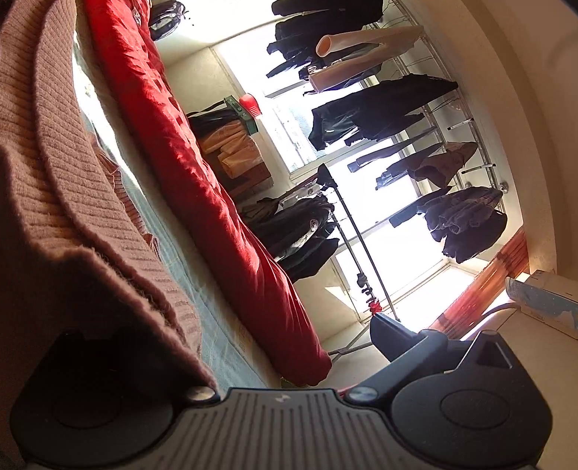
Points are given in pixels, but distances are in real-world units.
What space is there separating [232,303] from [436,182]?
4.853 feet

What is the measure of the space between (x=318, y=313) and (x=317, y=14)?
8.591ft

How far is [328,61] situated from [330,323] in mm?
2331

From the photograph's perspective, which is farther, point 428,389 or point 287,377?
point 287,377

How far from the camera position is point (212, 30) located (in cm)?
195.9

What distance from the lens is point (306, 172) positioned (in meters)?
2.47

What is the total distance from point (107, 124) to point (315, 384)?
0.87 meters

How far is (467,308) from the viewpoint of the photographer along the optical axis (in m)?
1.57

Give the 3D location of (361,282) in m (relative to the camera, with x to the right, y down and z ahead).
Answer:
(0.647, 0.421, 2.402)

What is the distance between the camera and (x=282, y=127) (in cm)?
240.2

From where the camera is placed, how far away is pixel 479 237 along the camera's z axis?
156.3cm

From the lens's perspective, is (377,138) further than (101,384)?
Yes

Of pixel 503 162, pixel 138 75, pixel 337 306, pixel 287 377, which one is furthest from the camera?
pixel 337 306

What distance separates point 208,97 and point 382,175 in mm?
1649

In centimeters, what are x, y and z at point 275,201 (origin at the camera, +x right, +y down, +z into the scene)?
(-9.4, -24.0, 199.9)

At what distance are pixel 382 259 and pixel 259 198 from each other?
1414 millimetres

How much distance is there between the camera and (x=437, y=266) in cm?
279.6

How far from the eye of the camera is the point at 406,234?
8.856 feet

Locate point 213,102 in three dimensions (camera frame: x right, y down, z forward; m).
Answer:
(-0.661, -1.195, 2.218)

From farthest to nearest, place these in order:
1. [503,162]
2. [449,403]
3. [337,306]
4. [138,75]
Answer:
[337,306], [503,162], [138,75], [449,403]

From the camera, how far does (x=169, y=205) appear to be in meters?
0.60

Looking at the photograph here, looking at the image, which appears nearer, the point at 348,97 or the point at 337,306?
the point at 348,97

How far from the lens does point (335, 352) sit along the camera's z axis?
227.0 centimetres
